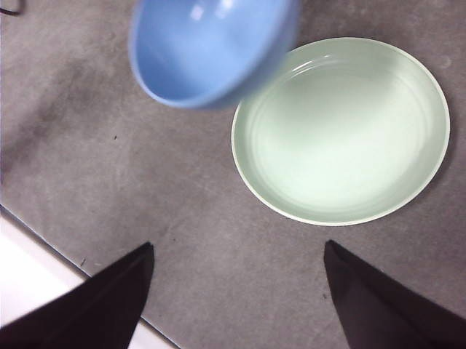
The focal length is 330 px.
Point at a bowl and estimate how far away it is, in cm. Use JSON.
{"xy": [207, 47], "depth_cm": 32.5}
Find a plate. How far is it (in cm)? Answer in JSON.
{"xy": [342, 131], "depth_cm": 33.4}
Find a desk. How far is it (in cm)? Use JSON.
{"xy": [29, 276], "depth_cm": 38.5}
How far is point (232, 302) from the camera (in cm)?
30.9
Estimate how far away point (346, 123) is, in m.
0.335
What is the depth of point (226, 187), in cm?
35.4
